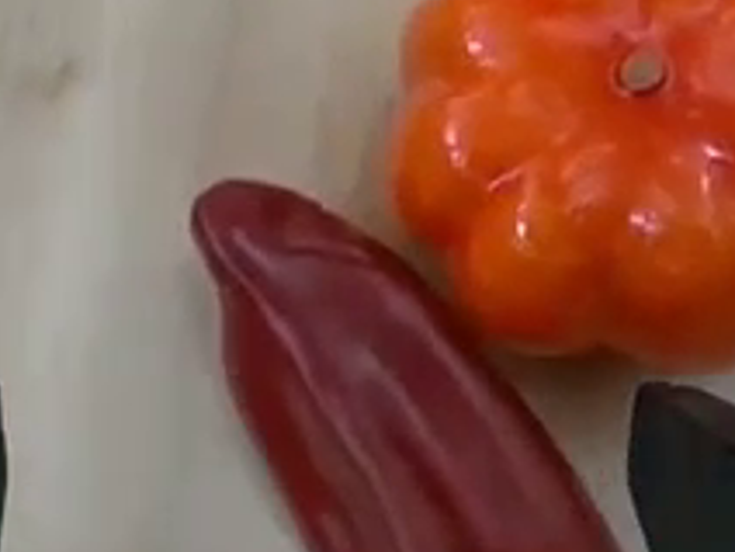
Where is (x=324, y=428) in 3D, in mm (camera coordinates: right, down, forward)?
(-7, 23, 174)

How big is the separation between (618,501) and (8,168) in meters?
0.130

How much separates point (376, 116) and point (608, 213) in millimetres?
75

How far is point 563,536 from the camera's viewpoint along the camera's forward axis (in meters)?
0.168

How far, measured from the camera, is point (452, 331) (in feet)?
0.589

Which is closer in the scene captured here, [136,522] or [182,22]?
[136,522]

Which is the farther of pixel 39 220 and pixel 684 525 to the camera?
pixel 39 220

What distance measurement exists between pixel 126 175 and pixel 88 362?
0.039 meters

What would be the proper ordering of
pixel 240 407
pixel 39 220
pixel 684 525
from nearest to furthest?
pixel 684 525 < pixel 240 407 < pixel 39 220

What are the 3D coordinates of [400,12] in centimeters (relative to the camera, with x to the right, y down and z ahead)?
(0.6, -5.5, 23.5)

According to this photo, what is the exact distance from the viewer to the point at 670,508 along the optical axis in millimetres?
103

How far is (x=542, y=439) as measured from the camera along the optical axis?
175 mm

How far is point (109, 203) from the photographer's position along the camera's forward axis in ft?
0.707

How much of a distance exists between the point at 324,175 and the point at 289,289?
0.048 metres

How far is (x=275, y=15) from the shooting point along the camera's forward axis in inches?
9.17

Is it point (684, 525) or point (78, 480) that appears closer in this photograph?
point (684, 525)

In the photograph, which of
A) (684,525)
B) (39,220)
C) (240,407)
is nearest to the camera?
(684,525)

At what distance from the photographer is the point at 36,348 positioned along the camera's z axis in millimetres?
204

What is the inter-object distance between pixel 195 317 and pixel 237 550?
43mm

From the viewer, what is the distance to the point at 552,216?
0.540 ft

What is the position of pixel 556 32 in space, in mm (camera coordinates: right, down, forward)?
(27, -36, 168)

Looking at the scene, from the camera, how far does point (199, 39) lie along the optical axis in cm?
23.0

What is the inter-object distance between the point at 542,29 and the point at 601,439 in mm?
76
